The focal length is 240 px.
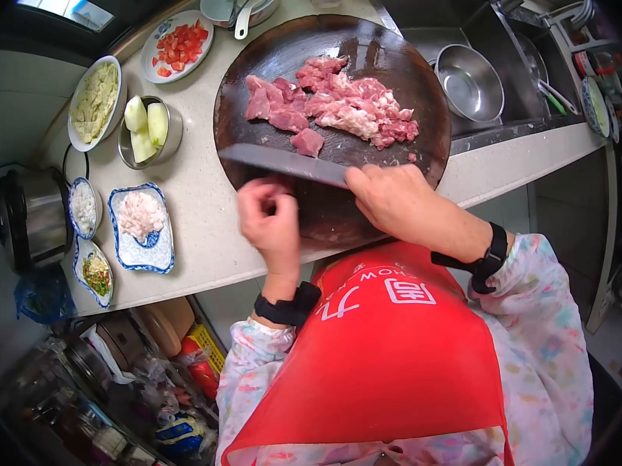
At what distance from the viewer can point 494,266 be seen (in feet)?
0.65

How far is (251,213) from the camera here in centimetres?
27.0

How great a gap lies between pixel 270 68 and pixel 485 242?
1.233 ft

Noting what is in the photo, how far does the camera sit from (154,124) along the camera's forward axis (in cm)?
32.7

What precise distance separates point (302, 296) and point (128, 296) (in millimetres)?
501

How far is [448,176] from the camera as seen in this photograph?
1.240 feet

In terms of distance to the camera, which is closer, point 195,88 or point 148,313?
point 195,88

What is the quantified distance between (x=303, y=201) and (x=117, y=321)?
999 mm

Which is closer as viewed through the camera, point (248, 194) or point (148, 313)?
point (248, 194)

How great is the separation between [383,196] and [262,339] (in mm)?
230

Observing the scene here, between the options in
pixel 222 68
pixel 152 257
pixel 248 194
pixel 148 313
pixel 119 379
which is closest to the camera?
pixel 248 194

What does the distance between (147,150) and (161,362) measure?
101.2 cm

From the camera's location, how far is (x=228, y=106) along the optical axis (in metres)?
0.32

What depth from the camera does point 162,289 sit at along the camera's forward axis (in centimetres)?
45.7

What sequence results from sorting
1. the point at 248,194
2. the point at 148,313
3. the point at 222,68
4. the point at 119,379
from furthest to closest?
1. the point at 148,313
2. the point at 119,379
3. the point at 222,68
4. the point at 248,194

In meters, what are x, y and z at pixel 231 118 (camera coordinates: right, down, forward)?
(-0.123, -0.178, 0.326)

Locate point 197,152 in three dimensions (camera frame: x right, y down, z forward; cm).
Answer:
(-20.9, -14.7, 38.3)

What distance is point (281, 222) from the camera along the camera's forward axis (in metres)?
0.28

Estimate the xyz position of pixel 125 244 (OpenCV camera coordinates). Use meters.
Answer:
(-0.416, 0.029, 0.418)

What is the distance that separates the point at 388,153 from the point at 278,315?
0.918ft

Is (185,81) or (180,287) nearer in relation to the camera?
(185,81)

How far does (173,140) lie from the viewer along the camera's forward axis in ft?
1.21

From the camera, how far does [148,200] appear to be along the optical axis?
1.264ft
